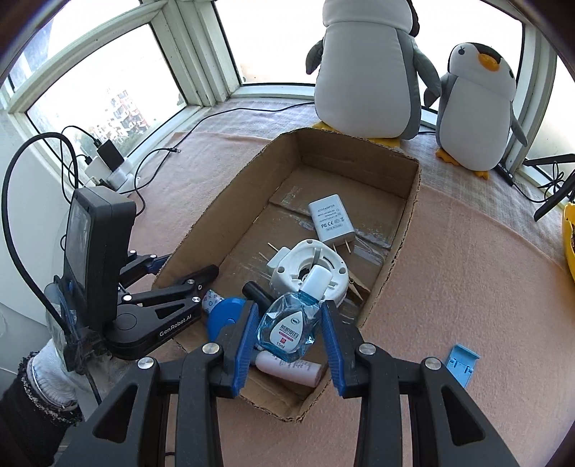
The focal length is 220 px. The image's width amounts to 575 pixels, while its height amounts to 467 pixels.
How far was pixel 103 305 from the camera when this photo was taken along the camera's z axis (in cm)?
9.9

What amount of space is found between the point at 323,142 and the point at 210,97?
17.30 inches

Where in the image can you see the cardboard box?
(392, 237)

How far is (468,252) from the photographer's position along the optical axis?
19.8 cm

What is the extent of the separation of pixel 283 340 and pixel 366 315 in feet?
0.201

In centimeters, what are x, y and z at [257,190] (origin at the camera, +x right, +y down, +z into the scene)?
(-3.6, -7.0, 25.2)

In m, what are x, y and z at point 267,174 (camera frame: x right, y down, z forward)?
(-0.025, -0.091, 0.256)

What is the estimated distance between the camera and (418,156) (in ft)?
0.925

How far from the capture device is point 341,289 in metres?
0.159

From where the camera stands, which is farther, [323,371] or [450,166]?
[450,166]

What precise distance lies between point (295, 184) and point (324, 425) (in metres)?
0.272

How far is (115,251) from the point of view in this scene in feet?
0.328

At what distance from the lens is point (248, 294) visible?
20.1cm

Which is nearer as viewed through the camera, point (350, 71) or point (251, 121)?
point (350, 71)

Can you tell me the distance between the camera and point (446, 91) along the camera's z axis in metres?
0.191

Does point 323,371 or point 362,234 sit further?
point 362,234

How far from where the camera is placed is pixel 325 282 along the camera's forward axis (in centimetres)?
13.9

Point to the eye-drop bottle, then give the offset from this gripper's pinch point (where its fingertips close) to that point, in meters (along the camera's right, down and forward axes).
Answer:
[289,323], offset (0.000, 0.003, -0.015)

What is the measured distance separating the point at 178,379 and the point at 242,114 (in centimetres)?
51.3
